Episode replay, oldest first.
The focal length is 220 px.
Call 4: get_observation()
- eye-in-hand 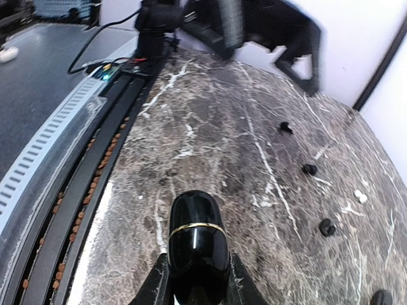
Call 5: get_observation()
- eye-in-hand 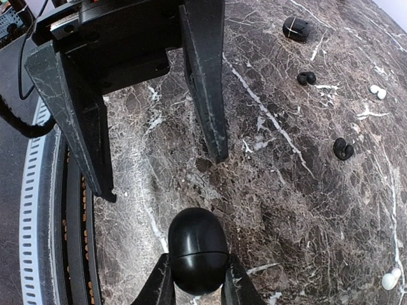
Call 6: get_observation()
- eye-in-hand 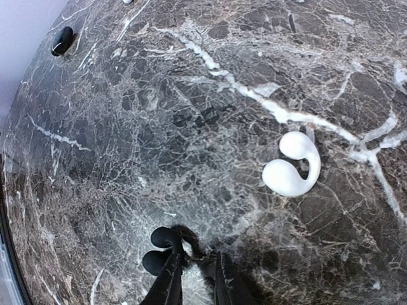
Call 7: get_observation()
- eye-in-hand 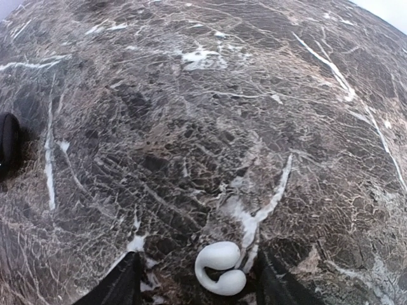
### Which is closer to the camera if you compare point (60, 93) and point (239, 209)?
I'd say point (239, 209).

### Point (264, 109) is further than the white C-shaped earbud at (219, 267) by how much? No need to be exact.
40 millimeters more distance.

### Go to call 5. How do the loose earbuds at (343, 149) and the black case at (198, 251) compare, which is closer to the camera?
The black case is in front.

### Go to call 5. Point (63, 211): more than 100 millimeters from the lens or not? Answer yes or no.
yes

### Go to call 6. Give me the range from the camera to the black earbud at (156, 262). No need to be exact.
I'd say 103 millimeters.

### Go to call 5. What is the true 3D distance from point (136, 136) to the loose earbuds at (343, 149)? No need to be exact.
Best guess: 243 millimeters.

